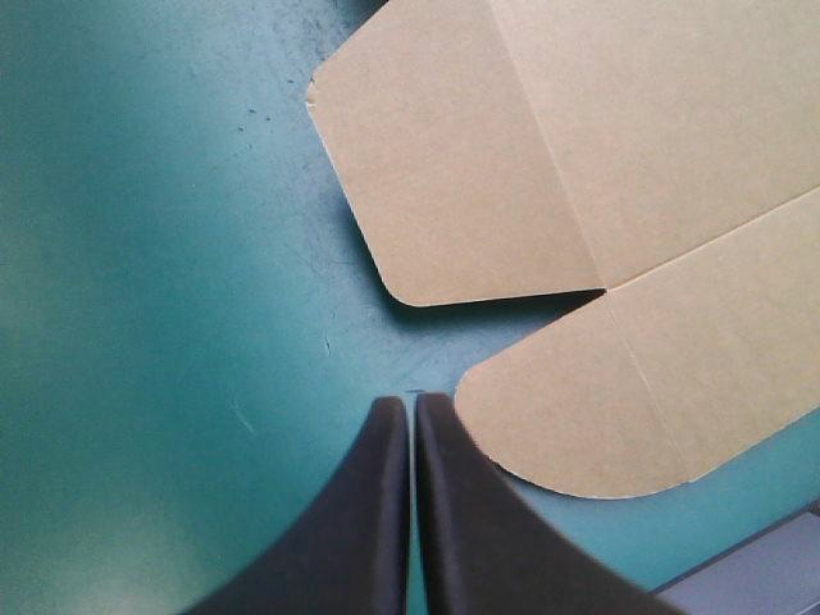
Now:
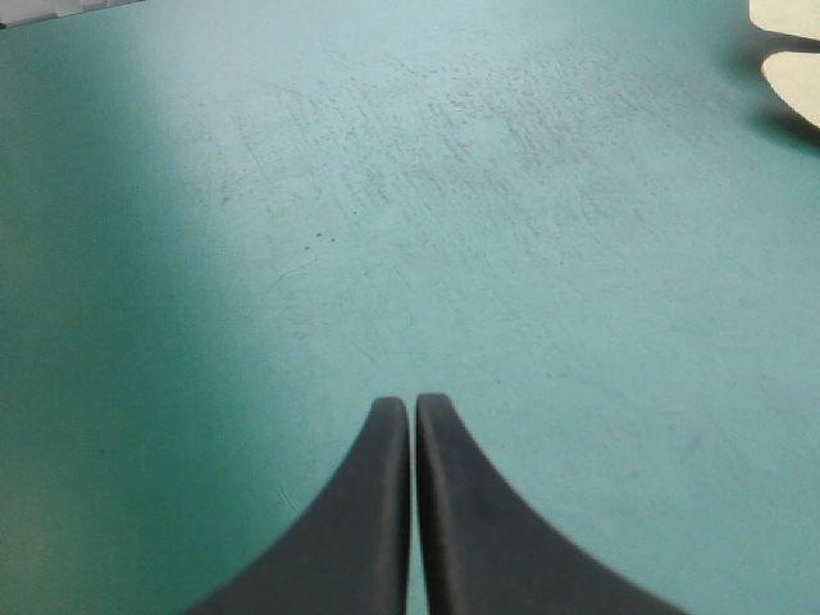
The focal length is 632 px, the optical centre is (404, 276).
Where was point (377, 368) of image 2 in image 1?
[319, 281]
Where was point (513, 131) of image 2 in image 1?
out of view
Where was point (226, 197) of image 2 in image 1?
[140, 54]
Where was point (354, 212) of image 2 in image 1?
[289, 80]
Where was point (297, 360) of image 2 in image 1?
[239, 271]
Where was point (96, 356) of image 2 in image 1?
[29, 263]
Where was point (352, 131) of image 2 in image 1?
out of view
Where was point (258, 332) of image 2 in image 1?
[195, 237]
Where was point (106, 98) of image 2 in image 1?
out of view
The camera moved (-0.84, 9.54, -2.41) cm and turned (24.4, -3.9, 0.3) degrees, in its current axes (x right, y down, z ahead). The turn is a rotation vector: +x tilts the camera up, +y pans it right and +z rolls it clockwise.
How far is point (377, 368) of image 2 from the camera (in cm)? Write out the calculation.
Same point in image 1: (319, 281)
Lens distortion: small
With the camera's turn undone = (319, 281) rotated by (-24.4, 3.9, -0.3) degrees = (358, 568)
Shift in y = 568 - 368 = 200 px
Pixels from centre = 568 - 276 = 292 px
Depth = (focal length · move down - pixels from centre · move ahead) / shift = (632 · 9.54 - 292 · (-2.41)) / 200 = (6029.28 - (-703.72)) / 200 = 6733 / 200 = 33.7 cm
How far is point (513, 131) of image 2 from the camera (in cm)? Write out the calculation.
Same point in image 1: out of view, so can't triangulate
Estimated depth ≈ 48.0 cm
